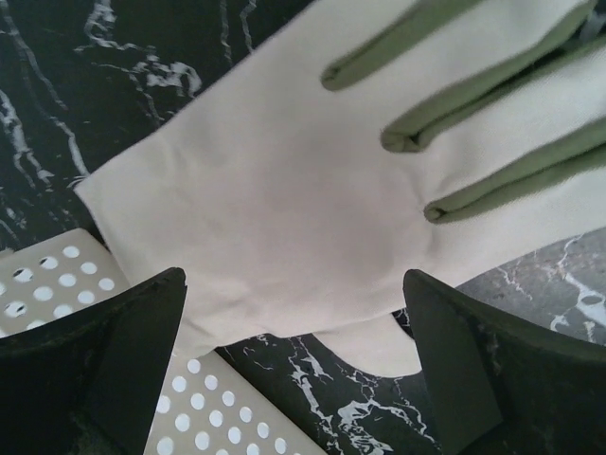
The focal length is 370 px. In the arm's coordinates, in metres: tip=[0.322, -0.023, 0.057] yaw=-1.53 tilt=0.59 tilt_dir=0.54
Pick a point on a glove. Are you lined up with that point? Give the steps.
Glove: at (270, 191)
Where the gripper would land: (315, 247)
Offset right in the picture ≈ -0.024 m
Offset up in the picture ≈ 0.024 m
Picture right, in the arm's axes = (cos(yaw), sin(yaw)) = (cos(-1.53), sin(-1.53)) = (0.041, -0.999)
Picture up, in the arm's axes = (-sin(yaw), cos(yaw)) = (0.999, 0.041)
Move = offset right · picture right + offset up · picture up = -0.024 · (0.041, -0.999) + 0.024 · (0.999, 0.041) = (0.023, 0.025) m
Target = tip + move = (0.322, -0.023) + (0.023, 0.025) = (0.345, 0.002) m
Length of the move = √(0.023² + 0.025²) = 0.034 m
Lined up (within 0.02 m)? 0.034 ≥ 0.02, so no
